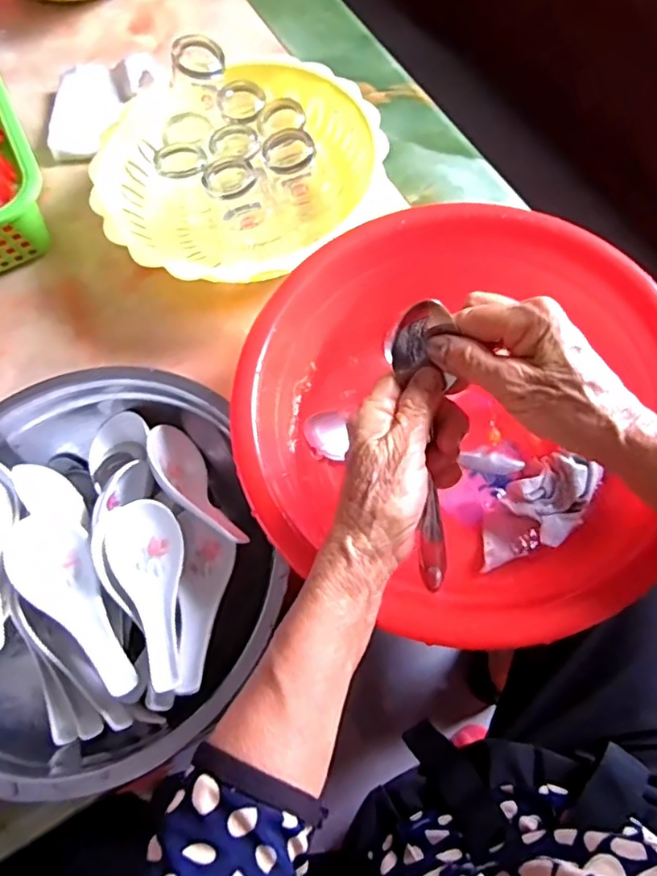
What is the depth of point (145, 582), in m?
0.350
